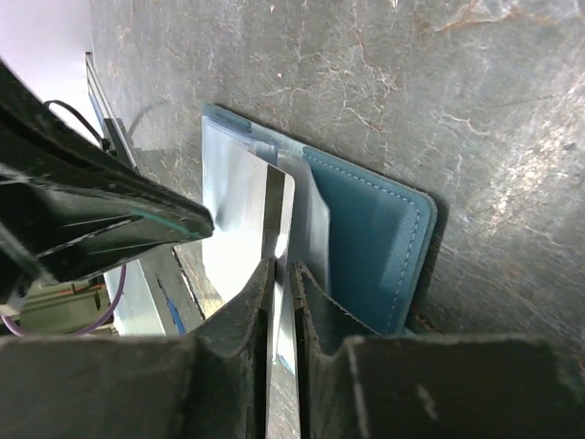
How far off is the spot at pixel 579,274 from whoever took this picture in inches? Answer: I'd say 2.9 inches.
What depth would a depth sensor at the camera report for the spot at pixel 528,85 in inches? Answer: It's 3.0 inches away.
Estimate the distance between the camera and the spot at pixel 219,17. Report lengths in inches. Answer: That's 7.4 inches.
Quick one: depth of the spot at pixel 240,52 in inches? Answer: Approximately 6.9 inches.
